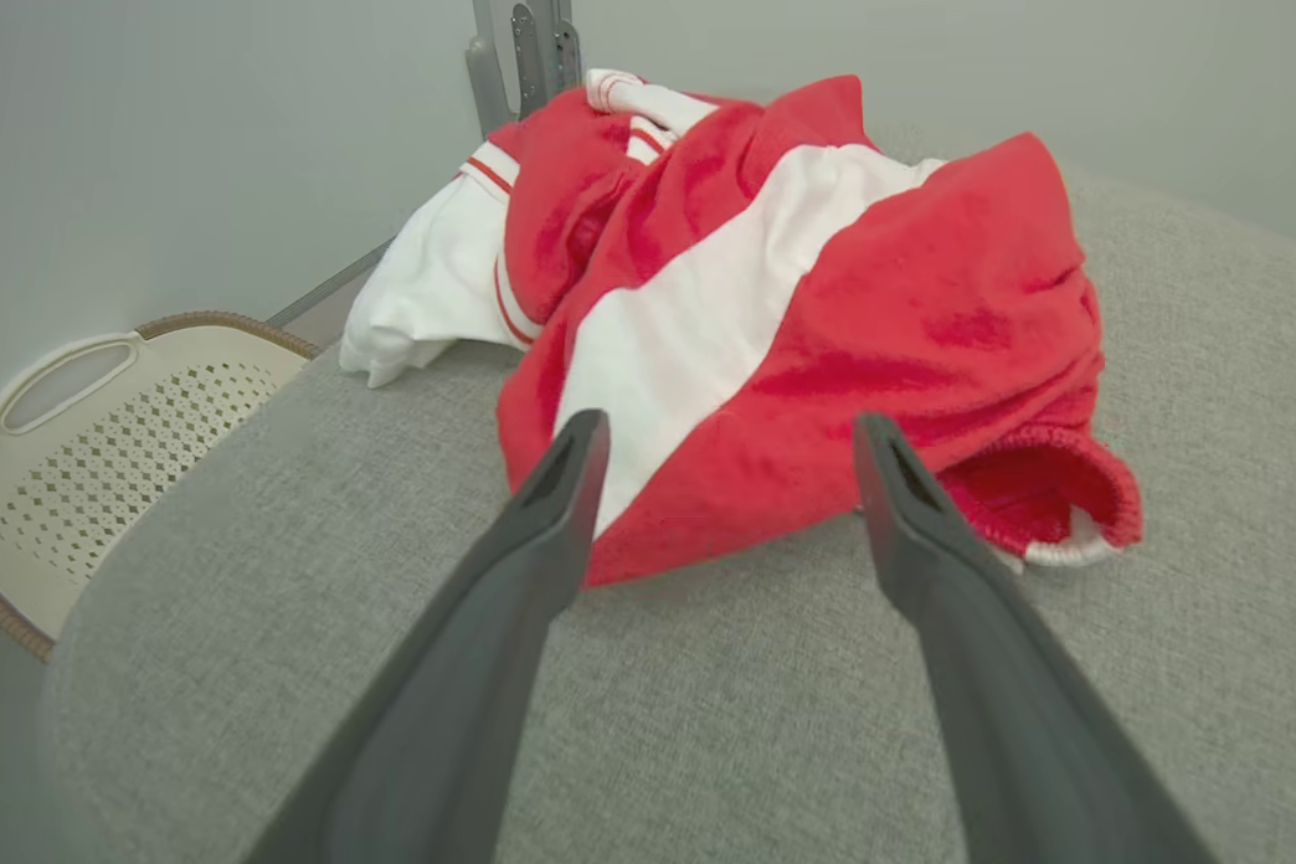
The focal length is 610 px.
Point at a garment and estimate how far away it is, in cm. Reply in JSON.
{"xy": [908, 304], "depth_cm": 16.9}
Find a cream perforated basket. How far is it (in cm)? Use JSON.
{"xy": [101, 441], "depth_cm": 46.9}
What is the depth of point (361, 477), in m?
0.19
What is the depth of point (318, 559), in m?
0.17
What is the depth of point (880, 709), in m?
0.15
